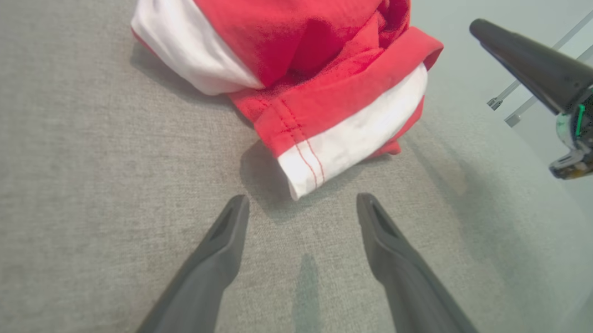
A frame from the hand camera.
- Compute the depth of the surface at (389, 42) in camera coordinates.
- The surface at (389, 42) sits about 6.8 inches away.
- What's the camera depth reading for the surface at (420, 55)?
- Close to 6.2 inches.
- distance camera the surface at (374, 231)
- Roughly 3.4 inches from the viewpoint.
